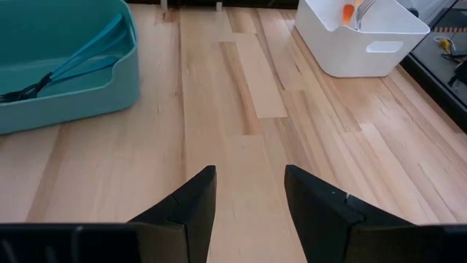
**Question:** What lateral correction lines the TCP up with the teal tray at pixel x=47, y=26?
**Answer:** The side-to-side move that centers the gripper on the teal tray is 9.4 in to the left.

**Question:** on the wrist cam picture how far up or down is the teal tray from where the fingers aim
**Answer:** From the hand camera's perspective, the teal tray is offset from the gripper centerline by 3.1 in up.

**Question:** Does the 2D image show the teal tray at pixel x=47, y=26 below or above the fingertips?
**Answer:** In the 2D image, the teal tray at pixel x=47, y=26 is above the fingertips.

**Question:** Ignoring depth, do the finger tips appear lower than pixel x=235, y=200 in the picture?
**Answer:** No.

